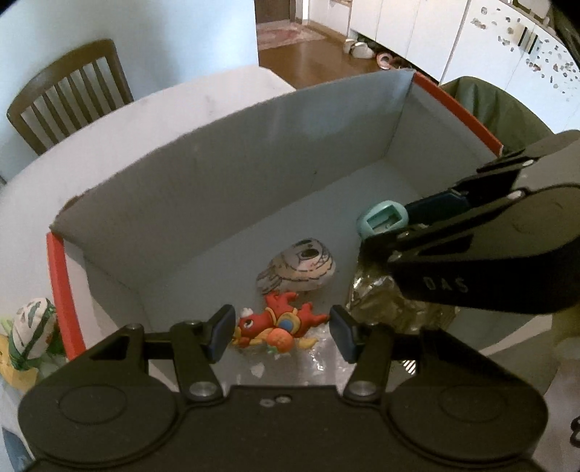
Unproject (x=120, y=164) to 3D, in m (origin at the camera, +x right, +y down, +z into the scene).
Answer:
(-0.199, -0.099, 0.268)

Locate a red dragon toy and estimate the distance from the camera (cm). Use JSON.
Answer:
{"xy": [279, 321], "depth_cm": 14.4}

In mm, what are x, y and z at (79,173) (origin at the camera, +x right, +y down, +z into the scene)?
(-272, -96, 268)

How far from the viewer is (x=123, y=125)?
0.991 ft

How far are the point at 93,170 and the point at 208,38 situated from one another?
0.780 meters

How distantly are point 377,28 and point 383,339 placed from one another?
207.1 centimetres

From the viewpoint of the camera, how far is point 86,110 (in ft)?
2.031

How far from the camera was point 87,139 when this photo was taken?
298 millimetres

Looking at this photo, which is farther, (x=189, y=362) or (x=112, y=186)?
(x=112, y=186)

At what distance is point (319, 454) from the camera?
0.132 ft

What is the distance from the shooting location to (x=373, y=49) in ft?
4.915

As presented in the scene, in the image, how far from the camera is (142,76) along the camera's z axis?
28.16 inches

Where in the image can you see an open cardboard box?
(253, 145)

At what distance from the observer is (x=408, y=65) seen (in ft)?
4.490

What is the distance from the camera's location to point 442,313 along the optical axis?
5.70 inches

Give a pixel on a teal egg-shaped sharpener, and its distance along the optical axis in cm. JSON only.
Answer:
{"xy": [382, 217], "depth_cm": 17.3}

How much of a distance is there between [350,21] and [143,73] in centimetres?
166.3

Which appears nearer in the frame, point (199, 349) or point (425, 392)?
point (425, 392)

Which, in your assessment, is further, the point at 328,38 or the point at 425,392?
the point at 328,38

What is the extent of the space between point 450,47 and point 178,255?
1.741 meters

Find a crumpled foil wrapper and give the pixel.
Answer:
[384,301]
